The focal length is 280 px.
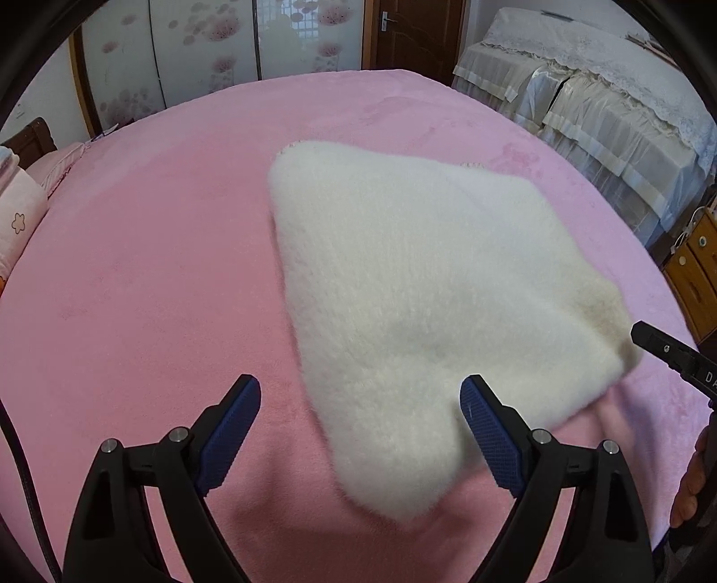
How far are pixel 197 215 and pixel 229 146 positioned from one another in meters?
0.228

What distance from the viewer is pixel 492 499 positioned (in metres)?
0.135

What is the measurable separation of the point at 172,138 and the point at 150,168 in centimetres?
17.8

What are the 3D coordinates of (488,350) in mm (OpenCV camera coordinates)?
(79, 28, 151)

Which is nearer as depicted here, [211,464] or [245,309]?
[211,464]

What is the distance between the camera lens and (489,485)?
0.462 feet

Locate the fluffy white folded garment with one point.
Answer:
(430, 296)

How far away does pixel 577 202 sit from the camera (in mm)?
344

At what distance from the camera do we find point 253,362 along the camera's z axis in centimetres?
18.7

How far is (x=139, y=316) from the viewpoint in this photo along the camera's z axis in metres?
0.201

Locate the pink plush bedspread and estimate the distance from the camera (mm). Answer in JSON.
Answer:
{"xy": [135, 278], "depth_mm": 225}

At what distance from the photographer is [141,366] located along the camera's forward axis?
176 mm

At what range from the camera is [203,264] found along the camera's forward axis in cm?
23.7

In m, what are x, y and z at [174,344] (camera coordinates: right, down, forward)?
(-0.149, 0.033, 0.190)

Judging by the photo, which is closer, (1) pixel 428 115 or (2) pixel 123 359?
(2) pixel 123 359

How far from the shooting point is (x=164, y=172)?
0.386 metres

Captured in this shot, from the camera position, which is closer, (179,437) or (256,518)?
(179,437)

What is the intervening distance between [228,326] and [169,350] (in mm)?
58

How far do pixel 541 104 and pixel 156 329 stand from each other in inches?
56.66
